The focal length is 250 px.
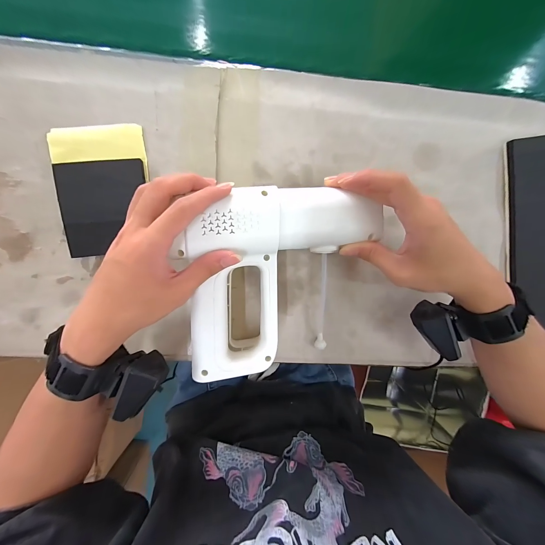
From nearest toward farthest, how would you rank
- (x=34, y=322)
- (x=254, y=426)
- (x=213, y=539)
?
(x=213, y=539) < (x=34, y=322) < (x=254, y=426)

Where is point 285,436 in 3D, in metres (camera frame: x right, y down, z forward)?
(0.019, 0.238, 0.361)

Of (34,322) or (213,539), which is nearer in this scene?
(213,539)

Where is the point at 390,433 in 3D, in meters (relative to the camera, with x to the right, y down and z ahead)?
(0.451, 0.617, 0.952)

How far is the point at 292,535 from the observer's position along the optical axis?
0.231 m

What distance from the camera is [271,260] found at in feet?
0.804

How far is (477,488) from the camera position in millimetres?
267

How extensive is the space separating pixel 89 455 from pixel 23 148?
340 mm

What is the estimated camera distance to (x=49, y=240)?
280 millimetres

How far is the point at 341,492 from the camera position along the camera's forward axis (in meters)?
0.298

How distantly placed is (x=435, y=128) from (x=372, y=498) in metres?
0.454

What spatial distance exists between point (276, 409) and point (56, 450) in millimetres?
255

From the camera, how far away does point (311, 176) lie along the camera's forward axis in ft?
0.964

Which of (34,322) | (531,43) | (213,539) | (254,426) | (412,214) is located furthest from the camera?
(531,43)

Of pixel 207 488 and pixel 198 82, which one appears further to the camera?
pixel 207 488

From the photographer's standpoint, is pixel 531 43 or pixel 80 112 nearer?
pixel 80 112

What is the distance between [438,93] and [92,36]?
7.384 feet

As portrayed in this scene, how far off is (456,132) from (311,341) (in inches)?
12.10

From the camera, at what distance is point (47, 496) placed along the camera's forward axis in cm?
23.5

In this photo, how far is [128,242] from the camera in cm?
18.9

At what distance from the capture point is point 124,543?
0.232m

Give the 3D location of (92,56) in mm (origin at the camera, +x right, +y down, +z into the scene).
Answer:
(-198, -238, 274)

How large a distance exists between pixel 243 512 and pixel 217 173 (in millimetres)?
384
